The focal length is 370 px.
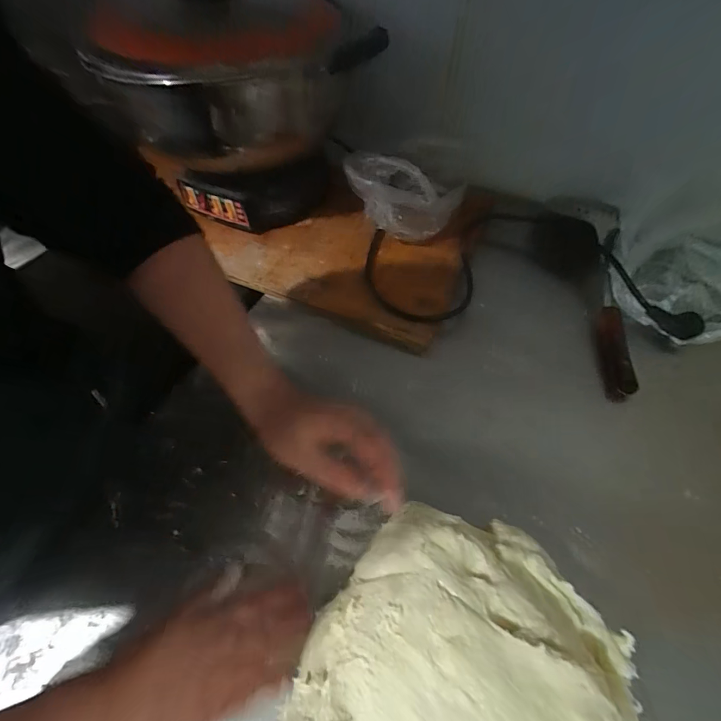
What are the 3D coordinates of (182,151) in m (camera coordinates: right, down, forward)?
(-0.243, -0.285, 0.501)

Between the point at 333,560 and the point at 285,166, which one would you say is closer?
the point at 333,560

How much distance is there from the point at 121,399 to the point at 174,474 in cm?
10.3

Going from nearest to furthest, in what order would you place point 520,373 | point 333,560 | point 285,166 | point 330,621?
point 330,621
point 333,560
point 520,373
point 285,166

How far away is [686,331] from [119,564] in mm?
695

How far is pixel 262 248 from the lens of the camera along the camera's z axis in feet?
1.93

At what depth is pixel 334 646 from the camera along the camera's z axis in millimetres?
246

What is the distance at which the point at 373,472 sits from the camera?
0.26 metres

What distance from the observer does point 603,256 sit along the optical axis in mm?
507

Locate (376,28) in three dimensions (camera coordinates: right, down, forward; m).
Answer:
(0.020, -0.409, 0.453)

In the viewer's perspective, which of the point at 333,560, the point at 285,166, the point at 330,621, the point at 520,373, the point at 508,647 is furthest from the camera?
the point at 285,166

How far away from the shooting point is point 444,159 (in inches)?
23.43

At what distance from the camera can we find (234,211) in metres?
0.57

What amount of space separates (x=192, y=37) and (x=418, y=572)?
780 mm

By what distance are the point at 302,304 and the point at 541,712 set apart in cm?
45.9

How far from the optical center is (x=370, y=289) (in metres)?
0.51

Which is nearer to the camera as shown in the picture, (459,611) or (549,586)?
(459,611)

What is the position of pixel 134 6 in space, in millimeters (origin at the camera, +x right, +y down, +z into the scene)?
(-365, -573, 594)

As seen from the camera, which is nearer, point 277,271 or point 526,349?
point 526,349

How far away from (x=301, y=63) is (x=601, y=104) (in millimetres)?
387

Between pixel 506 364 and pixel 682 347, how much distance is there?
230 millimetres

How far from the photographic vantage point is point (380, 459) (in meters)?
0.26

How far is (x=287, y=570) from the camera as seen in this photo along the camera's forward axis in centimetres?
34.3
